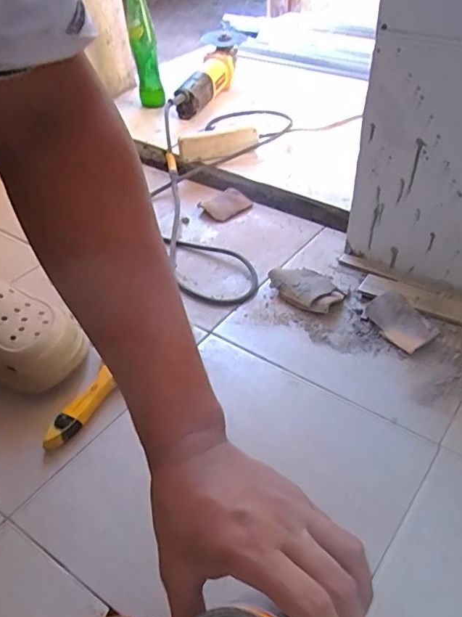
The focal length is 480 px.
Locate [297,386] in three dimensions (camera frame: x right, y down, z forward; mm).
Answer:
(75, 89, 533)

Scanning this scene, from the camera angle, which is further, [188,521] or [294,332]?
[294,332]

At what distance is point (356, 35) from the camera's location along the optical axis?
1.229 meters

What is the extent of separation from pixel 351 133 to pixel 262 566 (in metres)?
0.861

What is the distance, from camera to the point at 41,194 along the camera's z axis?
321 mm

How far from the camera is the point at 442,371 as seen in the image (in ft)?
1.738

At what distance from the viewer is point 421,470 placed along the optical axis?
0.442 m

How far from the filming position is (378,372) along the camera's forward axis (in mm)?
540

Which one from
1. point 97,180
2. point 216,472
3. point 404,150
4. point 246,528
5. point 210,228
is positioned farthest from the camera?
point 210,228

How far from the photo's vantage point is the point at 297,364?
558 mm

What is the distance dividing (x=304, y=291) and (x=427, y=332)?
0.524 ft

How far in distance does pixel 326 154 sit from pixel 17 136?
2.225ft

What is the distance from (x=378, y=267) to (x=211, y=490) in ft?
1.604

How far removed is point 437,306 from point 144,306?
421 mm

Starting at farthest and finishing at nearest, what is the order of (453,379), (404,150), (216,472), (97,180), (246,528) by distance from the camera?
(404,150)
(453,379)
(97,180)
(216,472)
(246,528)

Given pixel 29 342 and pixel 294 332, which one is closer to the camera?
pixel 29 342

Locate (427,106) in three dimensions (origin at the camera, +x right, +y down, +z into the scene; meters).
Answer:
(0.213, -0.215, 0.537)

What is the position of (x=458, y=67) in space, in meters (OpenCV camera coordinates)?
(0.223, -0.232, 0.489)

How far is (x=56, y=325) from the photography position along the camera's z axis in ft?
1.811

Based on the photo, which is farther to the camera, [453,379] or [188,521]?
[453,379]

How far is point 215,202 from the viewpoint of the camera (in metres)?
0.814

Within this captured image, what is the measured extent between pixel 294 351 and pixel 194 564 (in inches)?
13.50

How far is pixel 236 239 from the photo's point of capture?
29.87 inches
